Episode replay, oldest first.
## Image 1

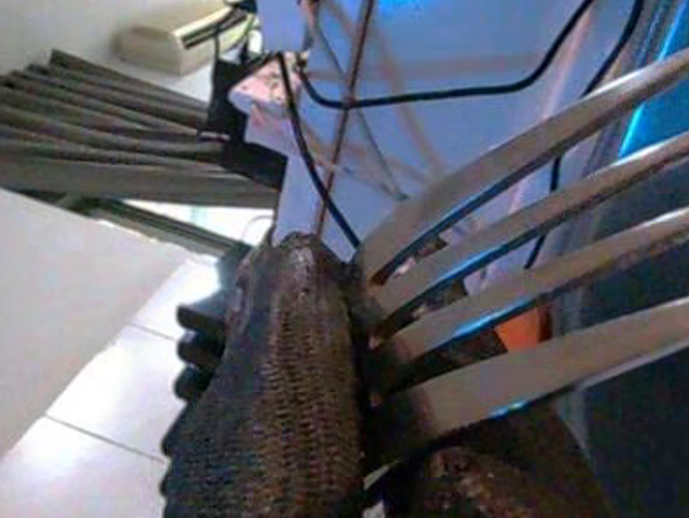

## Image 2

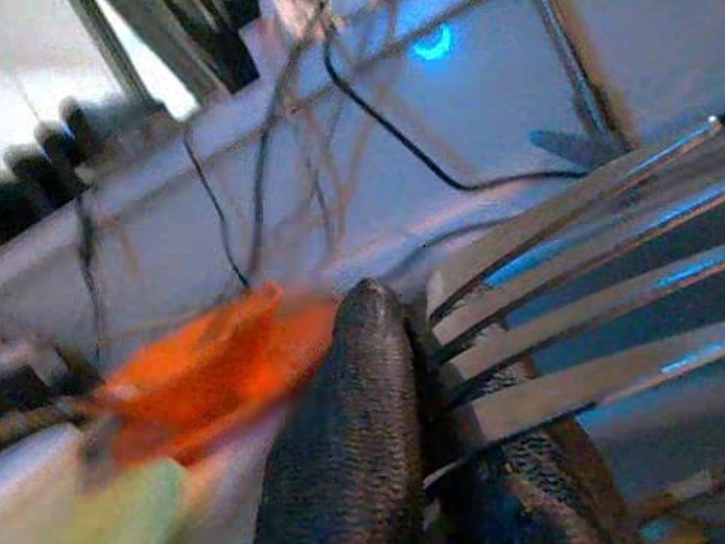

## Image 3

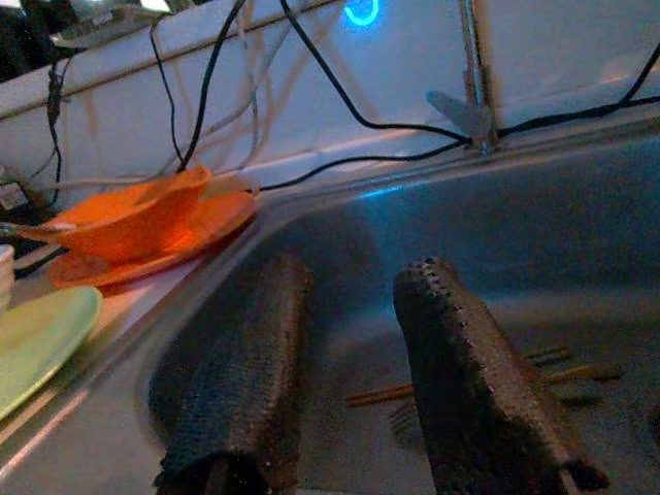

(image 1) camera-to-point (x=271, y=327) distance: 70 mm.
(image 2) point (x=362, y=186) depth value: 585 mm.
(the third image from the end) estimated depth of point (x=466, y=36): 553 mm.
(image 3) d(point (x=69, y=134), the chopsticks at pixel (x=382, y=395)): 570 mm.
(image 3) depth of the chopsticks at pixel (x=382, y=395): 398 mm.
